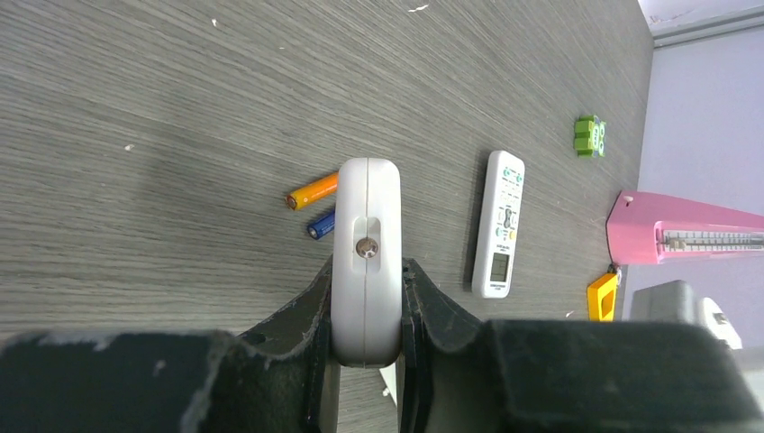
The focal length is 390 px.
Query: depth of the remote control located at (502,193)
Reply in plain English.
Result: Looks like 344 millimeters.
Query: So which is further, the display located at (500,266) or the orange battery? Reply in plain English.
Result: The display lies farther out.
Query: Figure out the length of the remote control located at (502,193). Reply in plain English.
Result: It's 129 millimeters long.
